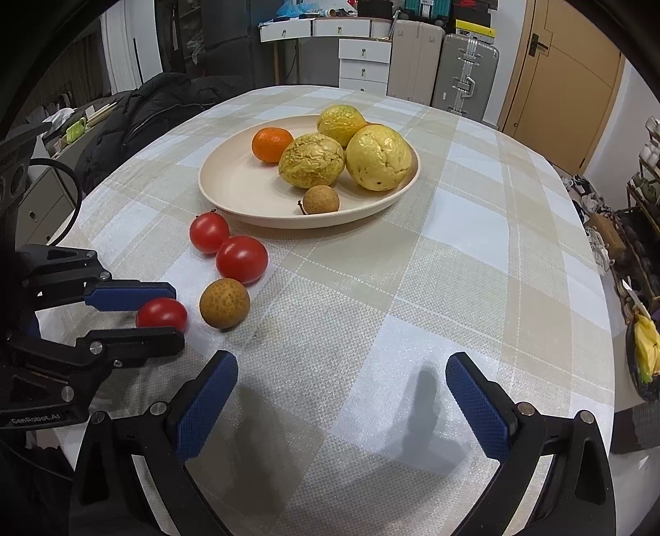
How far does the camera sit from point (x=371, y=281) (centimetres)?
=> About 16.2 cm
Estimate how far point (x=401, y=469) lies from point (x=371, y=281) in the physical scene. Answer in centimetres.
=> About 11.4 cm
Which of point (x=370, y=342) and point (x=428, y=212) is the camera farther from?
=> Point (x=428, y=212)
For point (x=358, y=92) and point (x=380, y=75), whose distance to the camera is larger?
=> Point (x=380, y=75)
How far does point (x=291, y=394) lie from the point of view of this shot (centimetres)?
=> About 12.0 cm
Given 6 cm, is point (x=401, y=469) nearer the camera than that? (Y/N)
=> N
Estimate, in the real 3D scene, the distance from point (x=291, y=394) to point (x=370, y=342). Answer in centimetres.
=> About 5.2 cm
